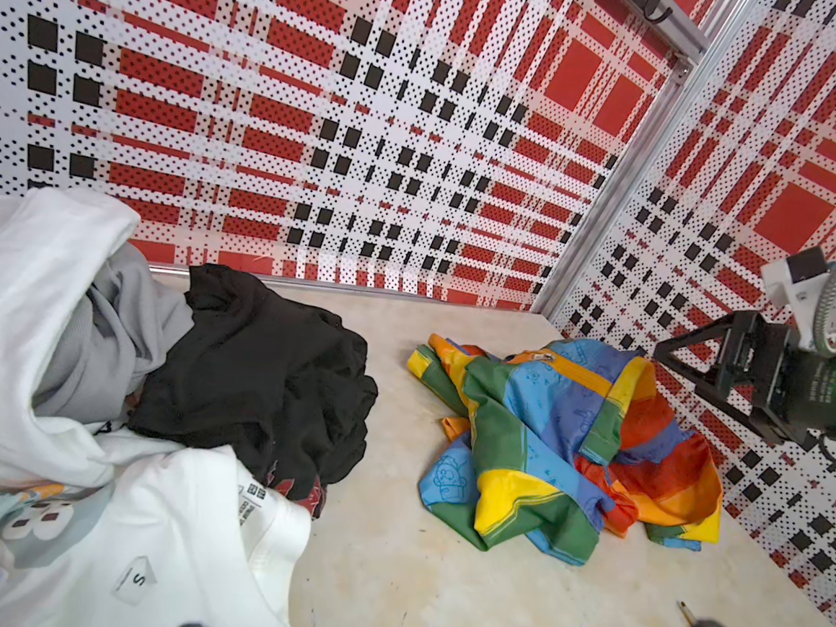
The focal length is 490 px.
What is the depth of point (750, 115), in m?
0.705
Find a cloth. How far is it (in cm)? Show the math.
Position in the image: (575, 458)
Edges: (561, 559), (568, 340)
Span in the image = sqrt((568 - 561)^2 + (559 - 340)^2) = 219 px
Physical span ≈ 20.9 cm
Depth = focal length * physical span / span in the image = 490 * 20.9 / 219 = 46.8 cm
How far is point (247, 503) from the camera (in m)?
0.281
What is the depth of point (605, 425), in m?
0.476
